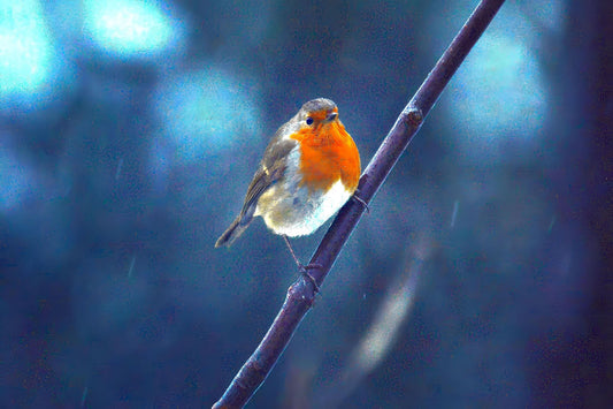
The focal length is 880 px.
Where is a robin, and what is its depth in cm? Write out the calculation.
Location: (300, 176)
Edges: (231, 243), (337, 107)
Size in pixels = √((337 − 231)² + (243 − 107)²) = 172 px
Physical size ≈ 12.5 cm
Distance from the camera = focal length × physical size / size in pixels = 880 × 12.5 / 172 = 64.0 cm
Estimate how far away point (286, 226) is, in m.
0.67
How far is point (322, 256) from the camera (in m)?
0.52
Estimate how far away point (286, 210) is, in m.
0.67
